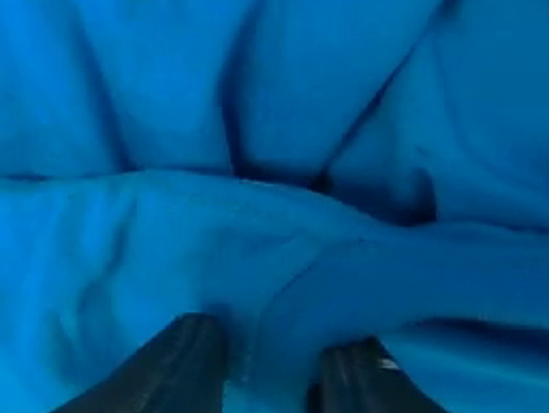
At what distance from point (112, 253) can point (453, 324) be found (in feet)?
0.206

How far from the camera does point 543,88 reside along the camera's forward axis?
0.456ft

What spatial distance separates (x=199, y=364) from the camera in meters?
0.125

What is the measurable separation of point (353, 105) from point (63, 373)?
0.077 m

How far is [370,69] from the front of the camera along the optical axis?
143 millimetres

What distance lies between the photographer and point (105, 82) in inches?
5.88

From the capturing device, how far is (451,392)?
15.2 cm

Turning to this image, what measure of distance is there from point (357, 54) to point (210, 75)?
1.00 inches

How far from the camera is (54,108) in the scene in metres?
0.150

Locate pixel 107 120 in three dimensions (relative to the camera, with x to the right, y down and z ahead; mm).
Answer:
(-30, -15, 151)

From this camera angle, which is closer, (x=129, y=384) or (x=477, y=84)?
(x=129, y=384)

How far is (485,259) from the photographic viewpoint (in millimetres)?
137

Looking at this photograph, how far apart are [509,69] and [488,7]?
0.036 feet

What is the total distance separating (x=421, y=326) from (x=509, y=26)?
5.3 cm

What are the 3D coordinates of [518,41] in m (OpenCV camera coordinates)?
(0.040, -0.027, 0.138)

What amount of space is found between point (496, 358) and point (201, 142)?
0.064 metres

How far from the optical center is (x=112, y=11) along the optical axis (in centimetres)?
14.1

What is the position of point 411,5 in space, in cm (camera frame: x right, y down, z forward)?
(2.2, -3.3, 13.6)

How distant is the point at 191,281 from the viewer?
152 millimetres
